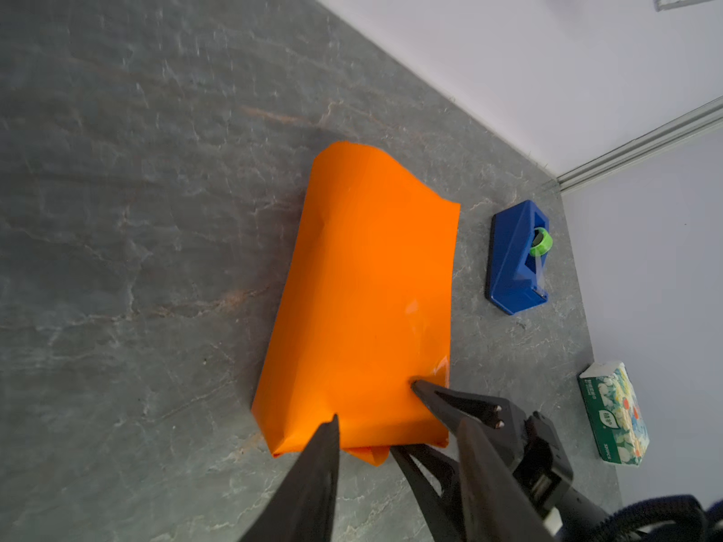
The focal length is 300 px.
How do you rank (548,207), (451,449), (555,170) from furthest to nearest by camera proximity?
(555,170)
(548,207)
(451,449)

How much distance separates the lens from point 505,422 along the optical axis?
0.208 metres

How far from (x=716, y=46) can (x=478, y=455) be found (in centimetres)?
76.2

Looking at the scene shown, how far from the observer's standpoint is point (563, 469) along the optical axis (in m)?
0.172

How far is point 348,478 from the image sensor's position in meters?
0.265

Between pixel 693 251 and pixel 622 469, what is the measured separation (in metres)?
0.431

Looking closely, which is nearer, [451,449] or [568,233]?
[451,449]

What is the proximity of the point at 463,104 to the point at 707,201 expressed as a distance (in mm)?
514

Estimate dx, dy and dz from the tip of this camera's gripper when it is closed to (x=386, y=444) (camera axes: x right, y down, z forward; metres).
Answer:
(0.010, 0.064, 0.121)

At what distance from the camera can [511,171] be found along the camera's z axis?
0.575 metres

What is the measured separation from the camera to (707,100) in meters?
0.525

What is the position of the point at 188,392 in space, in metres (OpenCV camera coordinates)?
(-0.116, 0.078, 0.223)

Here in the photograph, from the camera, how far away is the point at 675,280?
0.546m

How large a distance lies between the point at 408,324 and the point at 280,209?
0.507ft

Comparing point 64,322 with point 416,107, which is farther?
point 416,107

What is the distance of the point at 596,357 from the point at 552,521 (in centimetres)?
59.5

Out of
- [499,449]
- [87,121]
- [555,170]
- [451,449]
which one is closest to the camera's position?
[499,449]

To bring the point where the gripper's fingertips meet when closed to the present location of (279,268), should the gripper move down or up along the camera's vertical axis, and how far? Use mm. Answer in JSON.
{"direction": "up", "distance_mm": 52}

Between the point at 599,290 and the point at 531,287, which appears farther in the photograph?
the point at 599,290

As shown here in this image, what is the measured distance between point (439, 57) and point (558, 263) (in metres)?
0.436

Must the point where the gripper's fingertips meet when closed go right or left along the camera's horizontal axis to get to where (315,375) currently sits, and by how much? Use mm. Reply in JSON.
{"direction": "left", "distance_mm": 36}

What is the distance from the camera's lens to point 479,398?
23.0cm

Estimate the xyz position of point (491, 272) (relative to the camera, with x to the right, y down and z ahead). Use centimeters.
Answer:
(19.5, 0.2, 43.6)

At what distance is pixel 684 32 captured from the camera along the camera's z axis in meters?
0.420

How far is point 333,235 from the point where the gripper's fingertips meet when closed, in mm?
150

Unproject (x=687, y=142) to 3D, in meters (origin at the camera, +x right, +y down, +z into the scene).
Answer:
(0.674, -0.248, 0.558)

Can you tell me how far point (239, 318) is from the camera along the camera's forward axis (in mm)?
252
